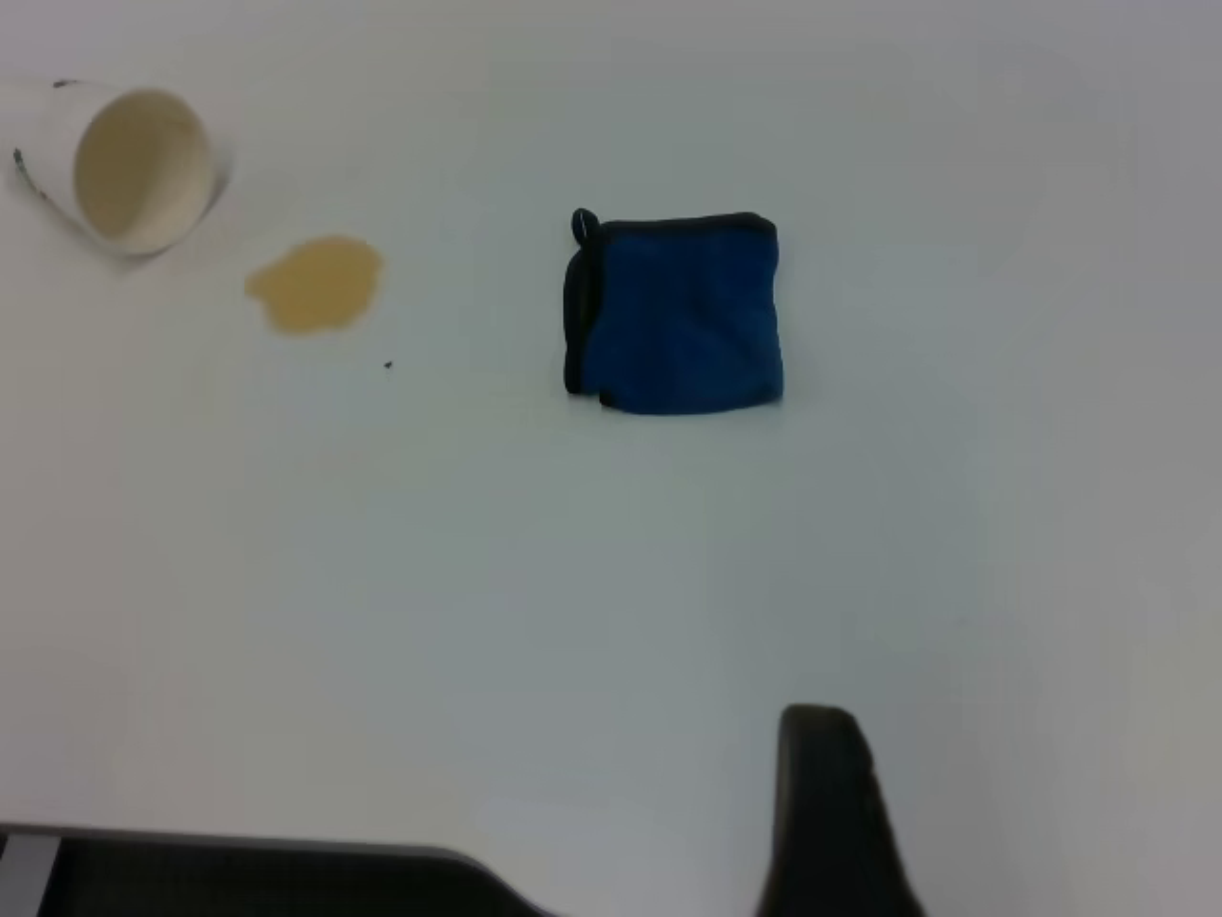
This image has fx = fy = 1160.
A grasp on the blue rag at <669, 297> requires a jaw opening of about 11 centimeters.
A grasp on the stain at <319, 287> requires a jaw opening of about 7 centimeters.
